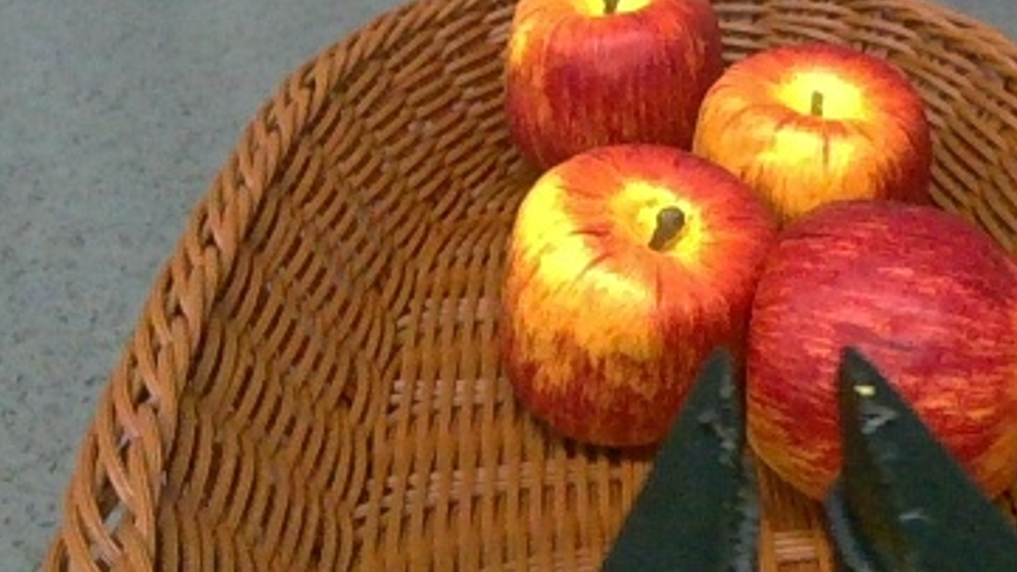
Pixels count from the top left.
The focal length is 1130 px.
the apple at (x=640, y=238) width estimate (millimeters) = 56
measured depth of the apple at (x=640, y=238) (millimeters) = 268
